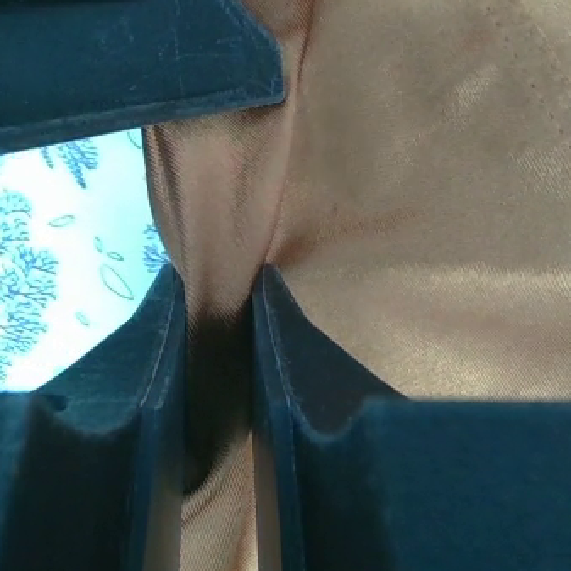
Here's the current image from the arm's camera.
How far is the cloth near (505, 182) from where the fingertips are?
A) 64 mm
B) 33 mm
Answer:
A
